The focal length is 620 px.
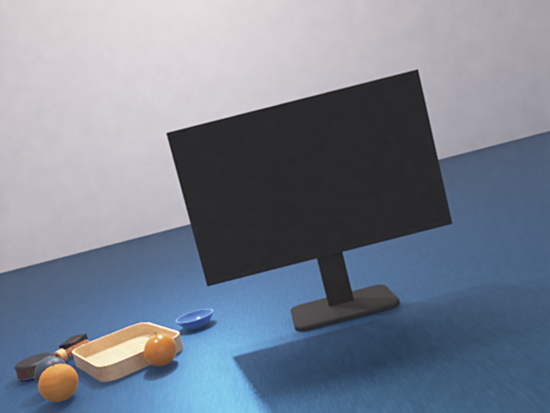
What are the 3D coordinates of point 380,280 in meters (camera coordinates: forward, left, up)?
(1.462, -0.250, -0.174)

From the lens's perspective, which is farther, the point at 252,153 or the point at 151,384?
the point at 252,153

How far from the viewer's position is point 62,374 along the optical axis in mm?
1159

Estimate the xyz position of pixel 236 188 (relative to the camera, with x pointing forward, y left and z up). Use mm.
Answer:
(1272, 79, 36)

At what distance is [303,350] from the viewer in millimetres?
1120

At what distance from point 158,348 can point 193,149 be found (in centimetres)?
40.4

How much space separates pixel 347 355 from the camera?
3.419 ft

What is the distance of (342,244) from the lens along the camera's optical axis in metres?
1.292

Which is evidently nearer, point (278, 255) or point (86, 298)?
point (278, 255)

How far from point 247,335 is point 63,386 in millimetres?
374

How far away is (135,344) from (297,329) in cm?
42.4

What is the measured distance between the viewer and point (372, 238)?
4.245 ft

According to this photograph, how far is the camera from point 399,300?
4.076ft

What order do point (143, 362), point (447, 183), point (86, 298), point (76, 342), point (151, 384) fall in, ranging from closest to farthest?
point (151, 384) < point (143, 362) < point (76, 342) < point (86, 298) < point (447, 183)

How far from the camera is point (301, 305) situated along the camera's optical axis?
54.46 inches

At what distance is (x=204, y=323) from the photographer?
1439 millimetres

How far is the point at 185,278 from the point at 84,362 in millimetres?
810
